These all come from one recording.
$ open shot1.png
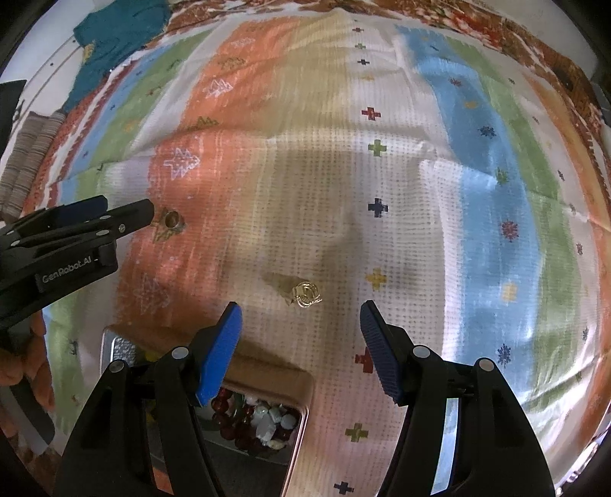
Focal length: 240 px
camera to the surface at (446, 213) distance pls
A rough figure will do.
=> I'd say 7 inches.
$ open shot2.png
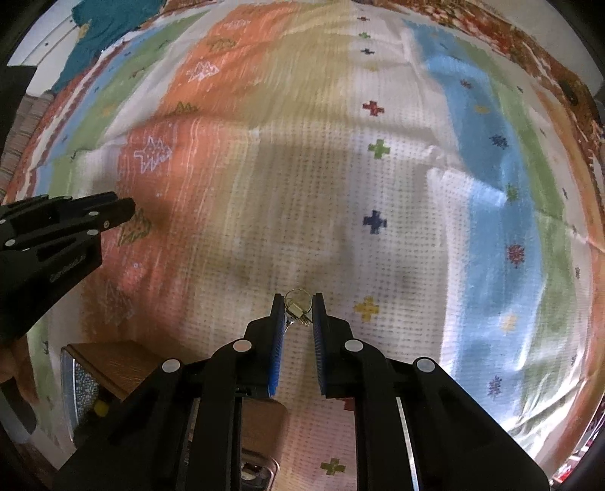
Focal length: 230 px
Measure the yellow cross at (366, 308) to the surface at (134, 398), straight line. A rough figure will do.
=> It's about 5 inches.
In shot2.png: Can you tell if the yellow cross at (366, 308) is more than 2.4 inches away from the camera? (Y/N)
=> Y
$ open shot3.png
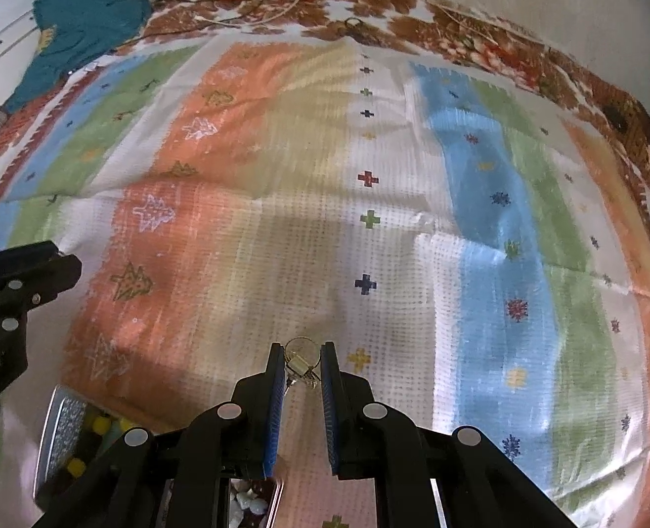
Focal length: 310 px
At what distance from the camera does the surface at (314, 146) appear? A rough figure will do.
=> Close to 11 inches.
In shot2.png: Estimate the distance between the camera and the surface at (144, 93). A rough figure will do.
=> That's 8 inches.
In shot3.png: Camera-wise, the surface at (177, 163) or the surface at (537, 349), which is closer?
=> The surface at (537, 349) is closer to the camera.
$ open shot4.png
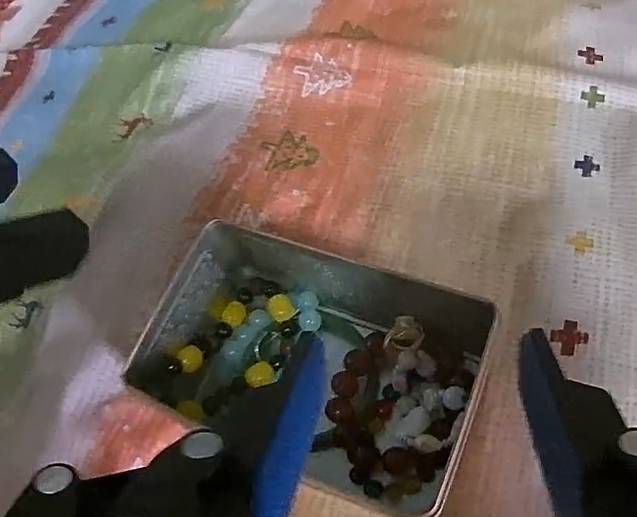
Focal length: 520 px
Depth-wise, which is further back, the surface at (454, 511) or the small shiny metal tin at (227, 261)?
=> The small shiny metal tin at (227, 261) is further.
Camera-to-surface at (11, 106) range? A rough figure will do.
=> The camera is 17 inches from the surface at (11, 106).
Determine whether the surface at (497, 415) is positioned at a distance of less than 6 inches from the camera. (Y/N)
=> N
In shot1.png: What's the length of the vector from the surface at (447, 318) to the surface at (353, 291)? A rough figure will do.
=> They're about 3 inches apart.
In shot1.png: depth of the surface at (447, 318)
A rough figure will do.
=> It's 6 inches away.
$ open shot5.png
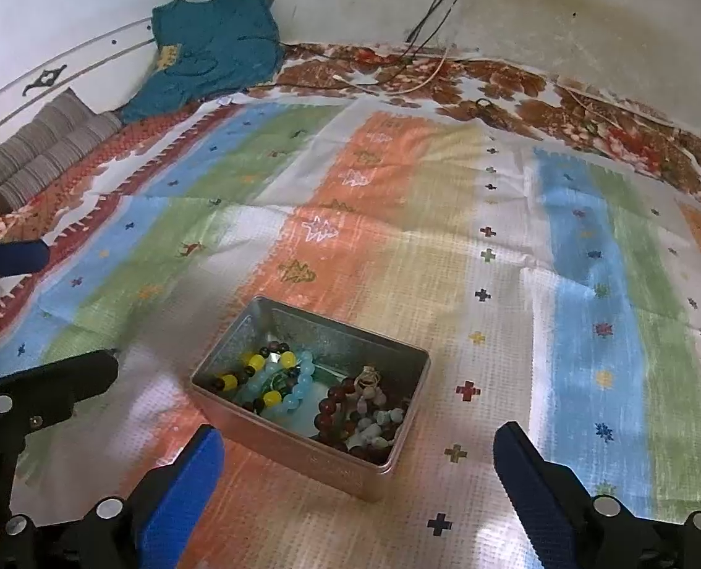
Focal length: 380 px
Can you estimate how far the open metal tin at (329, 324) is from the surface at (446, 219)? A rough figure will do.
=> Best guess: 10 inches.
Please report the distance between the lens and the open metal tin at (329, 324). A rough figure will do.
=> About 10 inches.
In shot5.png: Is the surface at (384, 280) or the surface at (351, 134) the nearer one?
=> The surface at (384, 280) is closest.
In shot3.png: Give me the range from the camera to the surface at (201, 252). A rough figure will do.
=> It's about 9 inches away.
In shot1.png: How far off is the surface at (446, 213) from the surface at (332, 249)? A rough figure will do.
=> It's about 4 inches.
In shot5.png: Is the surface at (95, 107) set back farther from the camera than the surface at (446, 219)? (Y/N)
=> Y
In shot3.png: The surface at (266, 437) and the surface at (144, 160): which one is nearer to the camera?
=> Looks like the surface at (266, 437).
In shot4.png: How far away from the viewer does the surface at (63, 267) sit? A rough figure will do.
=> Roughly 5 inches from the viewpoint.
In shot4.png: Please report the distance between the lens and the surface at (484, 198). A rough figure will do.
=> Approximately 11 inches.
